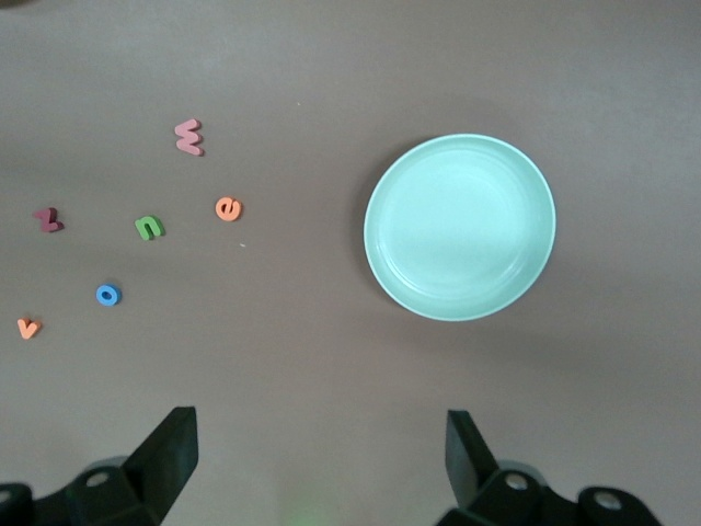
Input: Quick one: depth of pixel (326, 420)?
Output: 21.1 inches
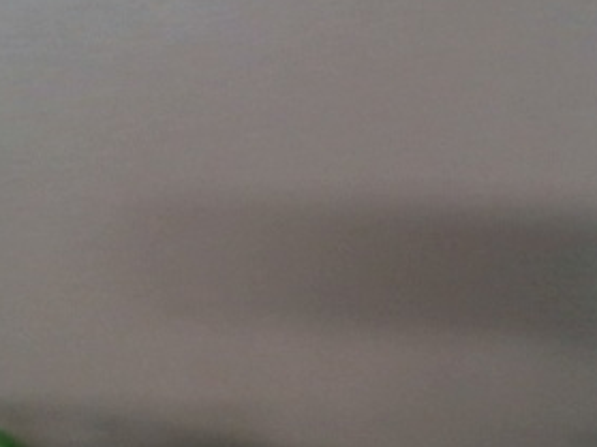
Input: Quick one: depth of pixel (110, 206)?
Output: 8.2 inches
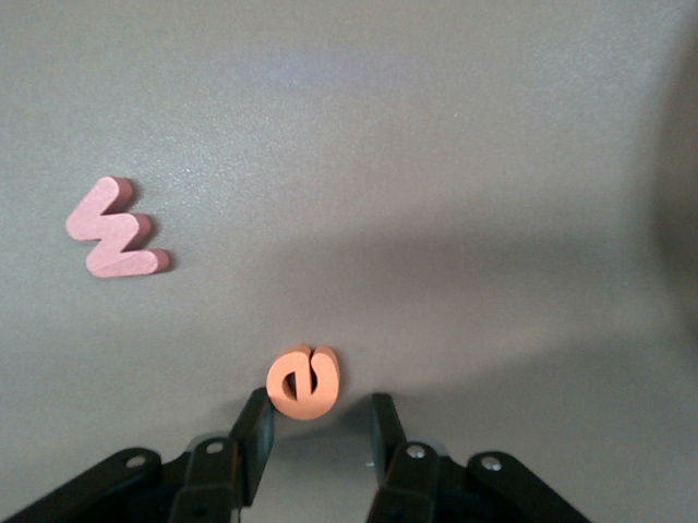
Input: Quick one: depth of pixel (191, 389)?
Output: 6.1 inches
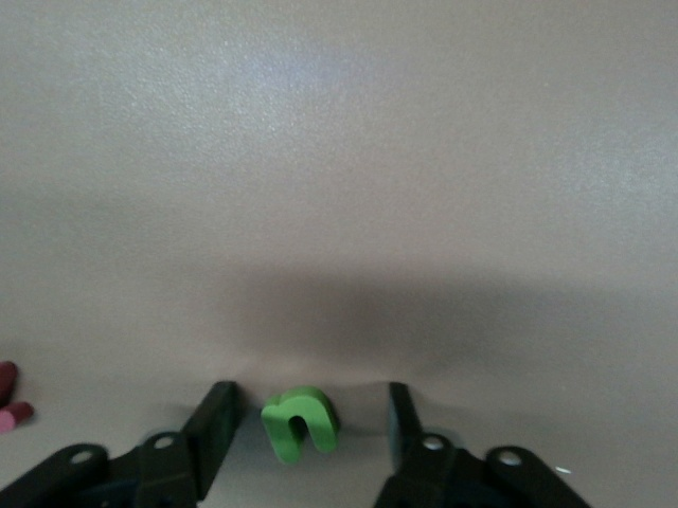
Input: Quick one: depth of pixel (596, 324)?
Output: 5.9 inches
